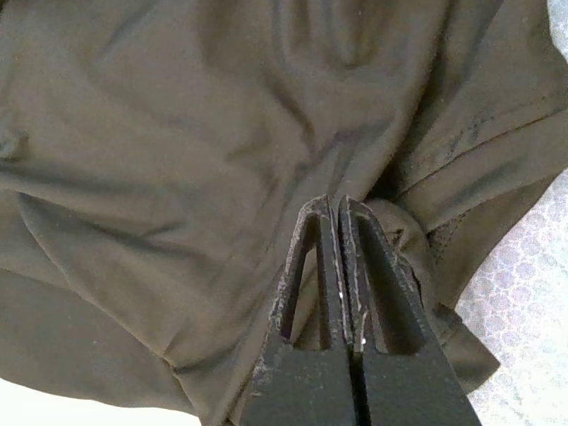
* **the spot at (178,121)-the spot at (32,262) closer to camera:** the spot at (178,121)
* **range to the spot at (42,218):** 21.4 cm
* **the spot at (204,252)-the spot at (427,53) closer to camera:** the spot at (427,53)
